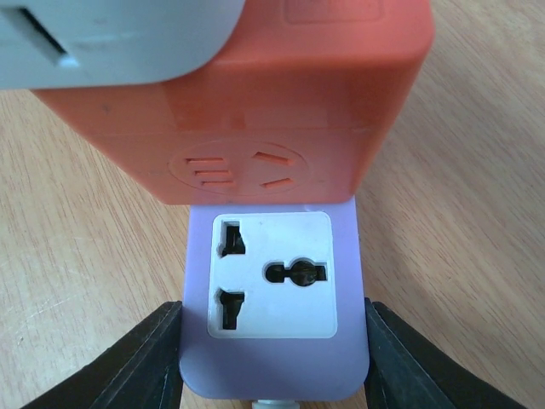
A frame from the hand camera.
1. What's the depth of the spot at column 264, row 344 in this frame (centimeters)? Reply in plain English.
The camera is separated from the spot at column 264, row 344 by 8.4 cm.
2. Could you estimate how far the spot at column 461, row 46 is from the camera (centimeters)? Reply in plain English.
From where the picture was taken, the spot at column 461, row 46 is about 15.0 cm away.
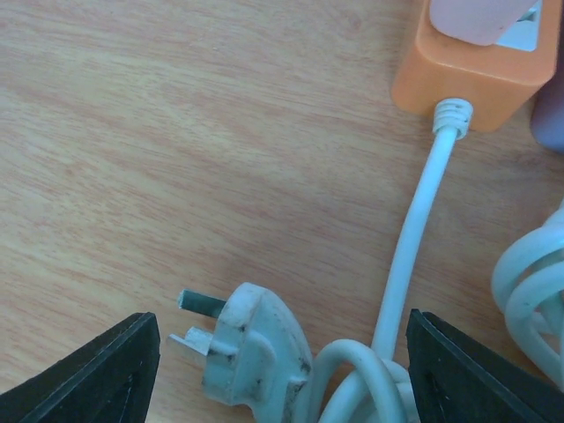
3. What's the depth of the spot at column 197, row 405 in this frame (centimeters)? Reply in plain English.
The camera is separated from the spot at column 197, row 405 by 11.5 cm.
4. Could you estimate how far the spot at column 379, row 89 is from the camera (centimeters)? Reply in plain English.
From where the picture was taken, the spot at column 379, row 89 is about 15.1 cm away.
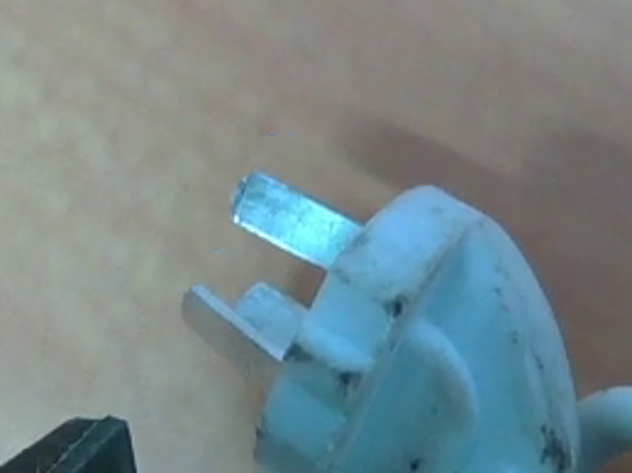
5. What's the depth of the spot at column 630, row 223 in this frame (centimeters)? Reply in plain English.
The camera is separated from the spot at column 630, row 223 by 11.6 cm.
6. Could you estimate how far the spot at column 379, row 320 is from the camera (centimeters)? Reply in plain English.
From where the picture was taken, the spot at column 379, row 320 is about 8.9 cm away.
